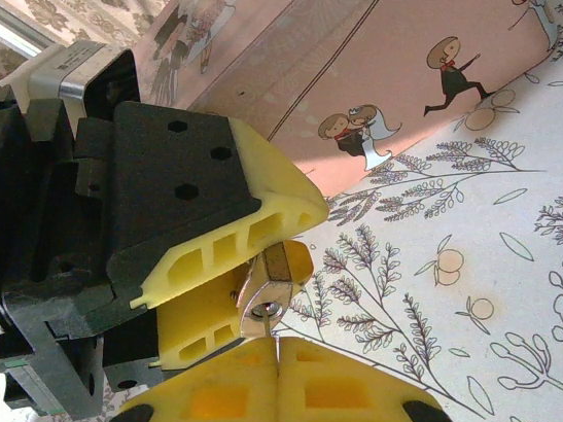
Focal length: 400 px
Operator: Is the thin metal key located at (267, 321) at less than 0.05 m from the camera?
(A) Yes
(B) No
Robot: (B)
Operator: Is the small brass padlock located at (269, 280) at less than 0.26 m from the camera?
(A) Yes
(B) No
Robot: (A)
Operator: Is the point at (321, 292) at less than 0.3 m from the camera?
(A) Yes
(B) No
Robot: (A)
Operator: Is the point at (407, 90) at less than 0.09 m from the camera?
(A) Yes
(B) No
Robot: (B)
